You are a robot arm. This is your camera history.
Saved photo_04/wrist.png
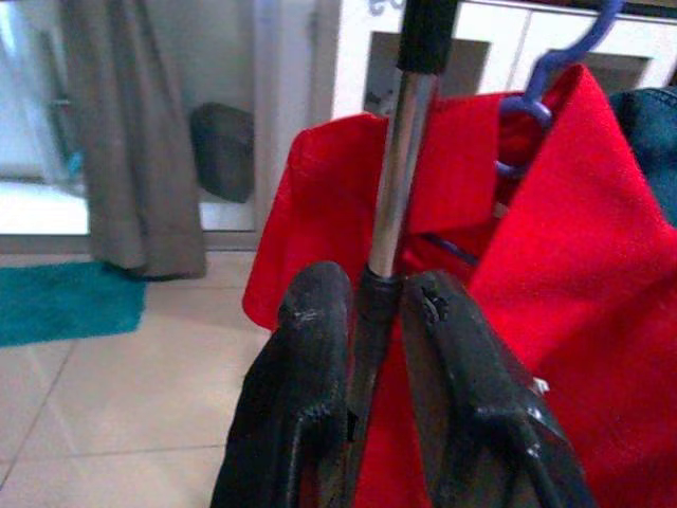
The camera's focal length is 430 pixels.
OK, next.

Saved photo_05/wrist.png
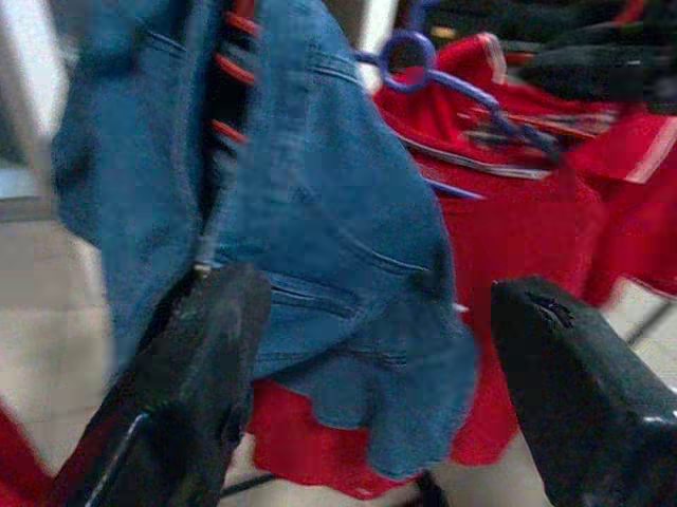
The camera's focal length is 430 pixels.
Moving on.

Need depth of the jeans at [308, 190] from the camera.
From the viewpoint of this photo, the jeans at [308, 190] are 10.4 in away.
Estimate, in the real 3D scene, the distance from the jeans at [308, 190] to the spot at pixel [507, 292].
The segment joining the jeans at [308, 190] and the spot at pixel [507, 292] has a length of 7.3 in.
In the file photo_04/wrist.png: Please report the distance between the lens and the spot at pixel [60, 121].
The distance from the camera to the spot at pixel [60, 121] comes out to 44.7 in.
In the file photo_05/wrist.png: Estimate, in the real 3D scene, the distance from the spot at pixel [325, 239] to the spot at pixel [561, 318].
Between the spot at pixel [325, 239] and the spot at pixel [561, 318], the distance is 8.1 in.
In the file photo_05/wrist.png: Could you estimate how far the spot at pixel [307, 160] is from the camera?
Looking through the camera, the spot at pixel [307, 160] is about 10.1 in away.
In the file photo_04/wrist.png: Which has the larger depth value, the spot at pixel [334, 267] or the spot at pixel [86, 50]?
Between the spot at pixel [334, 267] and the spot at pixel [86, 50], the object deeper in the scene is the spot at pixel [86, 50].
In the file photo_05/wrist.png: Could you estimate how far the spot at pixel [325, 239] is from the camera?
The depth of the spot at pixel [325, 239] is 10.8 in.
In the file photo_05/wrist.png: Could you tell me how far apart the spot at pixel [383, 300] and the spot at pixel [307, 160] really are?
The distance of the spot at pixel [383, 300] from the spot at pixel [307, 160] is about 4.2 in.
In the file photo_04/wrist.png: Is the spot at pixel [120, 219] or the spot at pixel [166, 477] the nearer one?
Of the spot at pixel [120, 219] and the spot at pixel [166, 477], the lower depth value goes to the spot at pixel [166, 477].
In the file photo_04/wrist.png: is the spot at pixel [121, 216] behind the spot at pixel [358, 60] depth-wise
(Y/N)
Y
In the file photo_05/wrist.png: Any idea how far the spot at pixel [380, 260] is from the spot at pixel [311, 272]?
The segment joining the spot at pixel [380, 260] and the spot at pixel [311, 272] has a length of 1.8 in.
